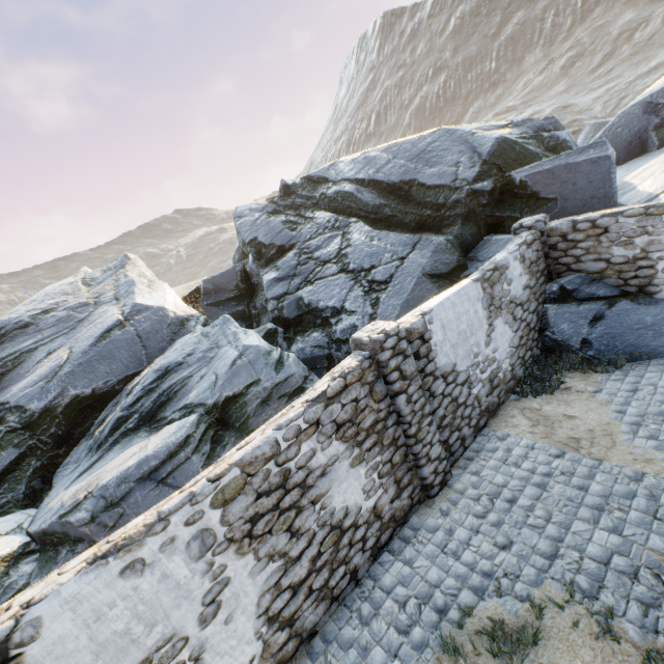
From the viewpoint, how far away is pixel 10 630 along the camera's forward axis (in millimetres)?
2822

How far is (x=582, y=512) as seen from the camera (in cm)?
482

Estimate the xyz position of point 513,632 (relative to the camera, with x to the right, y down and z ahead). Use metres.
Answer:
(2.13, 3.54, 3.91)

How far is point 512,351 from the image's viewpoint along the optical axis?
7.60 m

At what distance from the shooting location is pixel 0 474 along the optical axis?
339 inches

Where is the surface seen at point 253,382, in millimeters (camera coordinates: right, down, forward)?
(-1926, 1237, 8164)

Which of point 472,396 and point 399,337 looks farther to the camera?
point 472,396

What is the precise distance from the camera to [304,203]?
14.6 metres

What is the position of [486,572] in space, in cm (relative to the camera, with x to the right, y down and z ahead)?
(212, 331, 458)

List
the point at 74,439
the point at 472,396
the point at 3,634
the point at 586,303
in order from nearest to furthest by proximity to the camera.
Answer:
the point at 3,634
the point at 472,396
the point at 586,303
the point at 74,439

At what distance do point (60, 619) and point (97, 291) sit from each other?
48.3ft

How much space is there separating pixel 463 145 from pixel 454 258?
504 cm

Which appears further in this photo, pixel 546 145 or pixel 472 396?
pixel 546 145

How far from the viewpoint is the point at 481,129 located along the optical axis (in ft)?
41.3

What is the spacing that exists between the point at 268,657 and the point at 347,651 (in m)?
1.02

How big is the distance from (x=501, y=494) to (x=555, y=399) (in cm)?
271

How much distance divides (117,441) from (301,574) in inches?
248

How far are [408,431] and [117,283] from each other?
1443 cm

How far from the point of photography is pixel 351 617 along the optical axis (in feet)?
15.4

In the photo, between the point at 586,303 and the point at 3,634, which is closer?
the point at 3,634

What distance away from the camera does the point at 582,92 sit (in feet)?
122

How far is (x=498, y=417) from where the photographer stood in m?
7.15

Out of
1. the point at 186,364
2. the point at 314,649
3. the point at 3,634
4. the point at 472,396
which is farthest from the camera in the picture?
the point at 186,364
